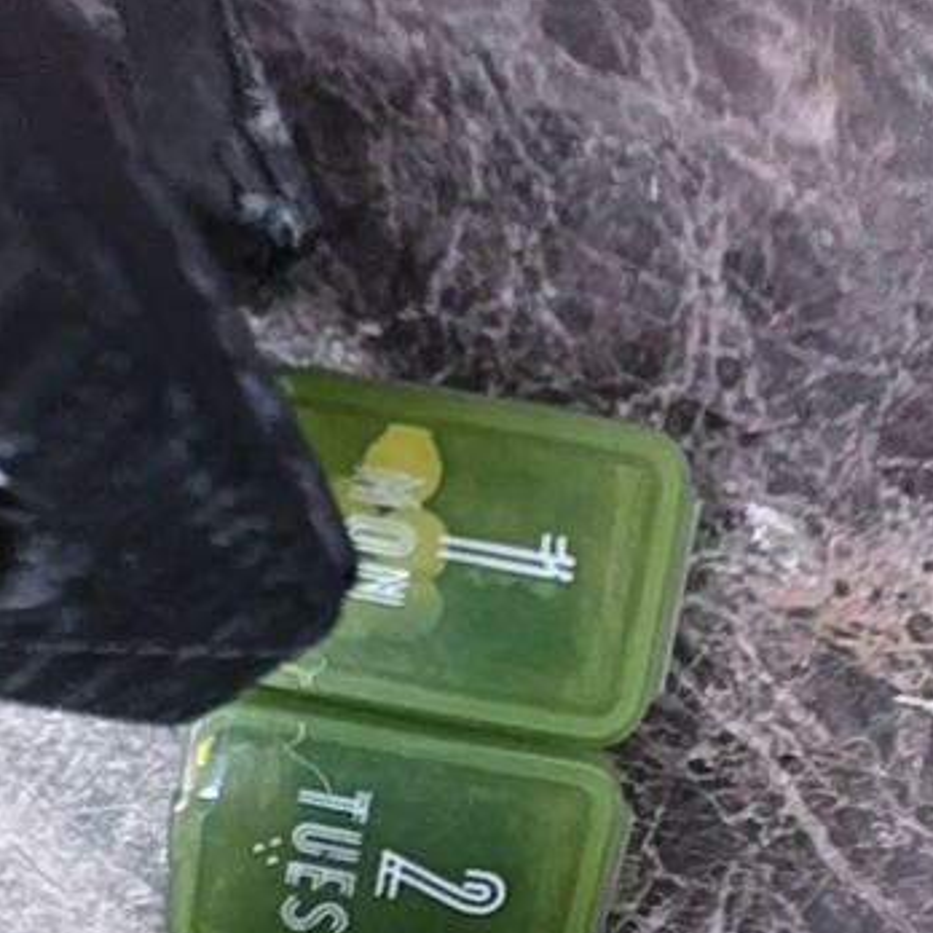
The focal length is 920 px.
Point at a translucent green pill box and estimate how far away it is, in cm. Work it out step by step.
Position in the image: (521, 534)
Opposite edges: (442, 719), (498, 400)
Apparent span = √((498 − 442)² + (719 − 400)²) = 324 px
True span ≈ 2.7 cm
Distance from the camera = focal length × true span ÷ apparent span = 920 × 2.7 ÷ 324 = 7.7 cm
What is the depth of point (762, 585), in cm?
9.9
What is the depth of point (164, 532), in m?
0.046
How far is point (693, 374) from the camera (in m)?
0.098
